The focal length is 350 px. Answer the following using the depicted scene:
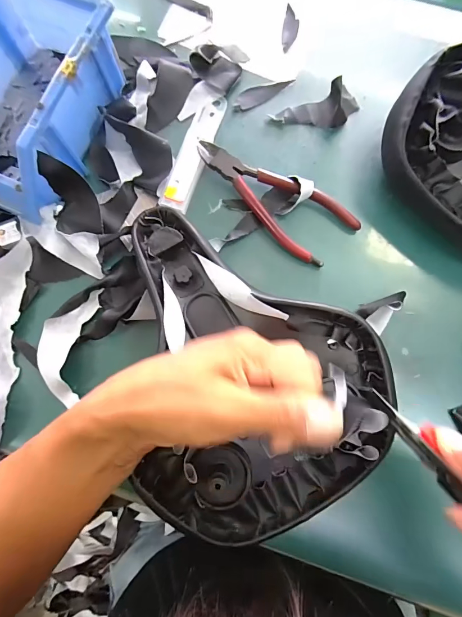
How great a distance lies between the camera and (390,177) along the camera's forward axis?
0.994ft

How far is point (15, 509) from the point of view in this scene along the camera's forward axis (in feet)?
0.629

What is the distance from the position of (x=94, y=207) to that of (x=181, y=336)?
152 millimetres

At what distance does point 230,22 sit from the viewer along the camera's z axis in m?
0.363

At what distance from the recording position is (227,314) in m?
0.259

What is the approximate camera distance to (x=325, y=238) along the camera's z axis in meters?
0.319

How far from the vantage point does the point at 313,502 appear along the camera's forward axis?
24.3cm

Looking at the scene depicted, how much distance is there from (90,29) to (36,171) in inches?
4.61

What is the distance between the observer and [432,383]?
0.295 metres

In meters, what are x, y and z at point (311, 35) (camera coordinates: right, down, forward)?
(0.081, -0.277, 0.358)

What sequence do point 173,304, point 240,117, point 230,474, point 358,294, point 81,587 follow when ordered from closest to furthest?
point 230,474, point 173,304, point 358,294, point 240,117, point 81,587

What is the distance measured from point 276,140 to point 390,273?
165 mm

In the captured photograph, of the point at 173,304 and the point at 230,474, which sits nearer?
the point at 230,474

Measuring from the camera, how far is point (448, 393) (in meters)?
0.293

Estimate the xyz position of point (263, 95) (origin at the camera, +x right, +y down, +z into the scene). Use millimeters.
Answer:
(32, -209, 347)

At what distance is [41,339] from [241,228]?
0.200 m

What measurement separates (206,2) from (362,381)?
0.409 meters

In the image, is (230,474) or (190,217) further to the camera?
(190,217)

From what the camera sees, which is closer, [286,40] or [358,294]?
[358,294]

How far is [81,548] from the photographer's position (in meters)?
0.592

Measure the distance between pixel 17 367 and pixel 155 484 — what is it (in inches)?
6.47

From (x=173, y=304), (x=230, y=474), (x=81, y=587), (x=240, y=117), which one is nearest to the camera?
(x=230, y=474)

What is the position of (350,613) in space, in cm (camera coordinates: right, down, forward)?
(12.4, 31.5, 36.4)
